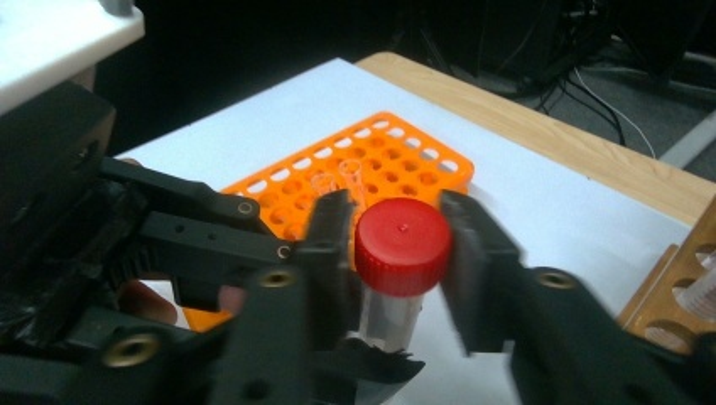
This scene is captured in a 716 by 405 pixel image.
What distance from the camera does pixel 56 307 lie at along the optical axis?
0.285 ft

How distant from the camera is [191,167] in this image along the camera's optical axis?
1.375 feet

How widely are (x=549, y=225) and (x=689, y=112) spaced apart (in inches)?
62.34

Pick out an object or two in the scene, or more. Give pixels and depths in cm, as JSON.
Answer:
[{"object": "red cap", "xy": [402, 248], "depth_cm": 7.9}]

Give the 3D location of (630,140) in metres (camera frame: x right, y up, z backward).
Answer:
(0.987, 0.220, -1.316)

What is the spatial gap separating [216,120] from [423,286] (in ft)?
1.539

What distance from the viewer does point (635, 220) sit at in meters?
0.308

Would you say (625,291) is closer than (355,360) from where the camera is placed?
No

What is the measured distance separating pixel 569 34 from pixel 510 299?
1810 millimetres

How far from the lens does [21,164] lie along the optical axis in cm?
8.7

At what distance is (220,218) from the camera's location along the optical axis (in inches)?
4.63

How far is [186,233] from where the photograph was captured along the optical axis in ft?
0.339

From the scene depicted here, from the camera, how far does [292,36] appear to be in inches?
46.64

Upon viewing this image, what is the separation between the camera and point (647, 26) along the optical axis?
1.432 m

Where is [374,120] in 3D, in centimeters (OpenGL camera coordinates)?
(1.7, 8.1, -36.5)

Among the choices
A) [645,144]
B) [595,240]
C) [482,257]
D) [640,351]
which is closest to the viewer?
[640,351]

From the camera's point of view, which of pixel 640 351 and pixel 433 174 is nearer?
pixel 640 351
